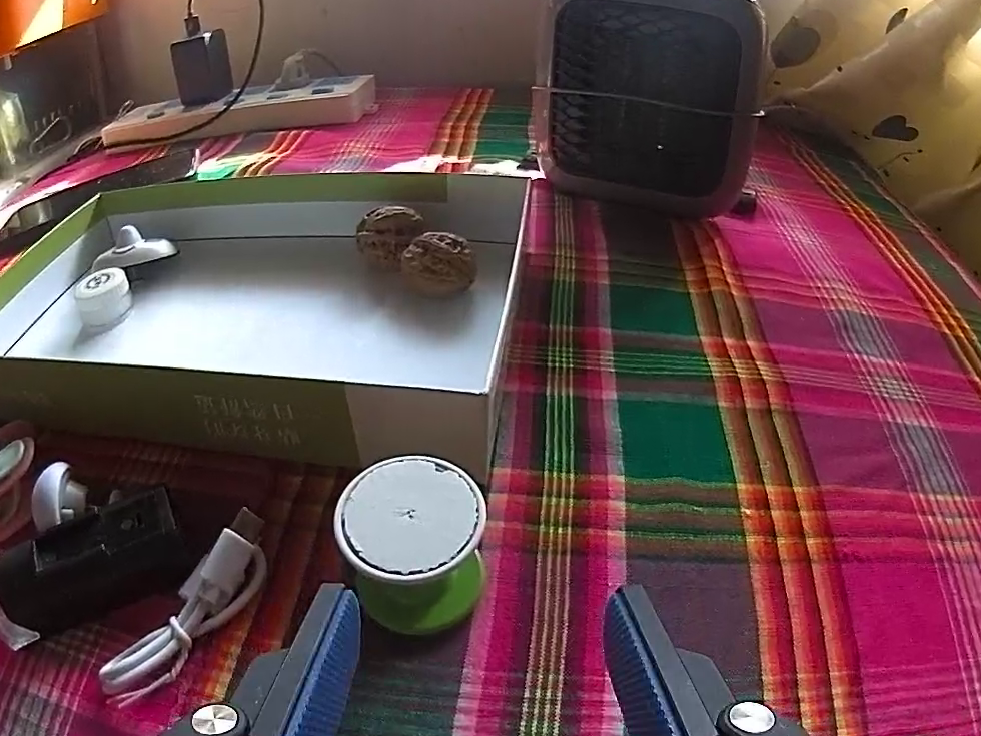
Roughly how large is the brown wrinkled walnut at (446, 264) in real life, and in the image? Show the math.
Real size ≈ 2.9 cm
Edges: (400, 264), (475, 264)
Size in pixels = 475 - 400 = 75 px
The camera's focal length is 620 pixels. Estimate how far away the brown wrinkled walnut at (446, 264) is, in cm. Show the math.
Depth = focal length * real size / size in pixels = 620 * 2.9 / 75 = 24.0 cm
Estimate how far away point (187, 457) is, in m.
0.187
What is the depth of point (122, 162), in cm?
42.8
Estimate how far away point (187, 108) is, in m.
0.439
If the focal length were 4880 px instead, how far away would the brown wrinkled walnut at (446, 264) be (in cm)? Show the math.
Depth = focal length * real size / size in pixels = 4880 * 2.9 / 75 = 188.7 cm
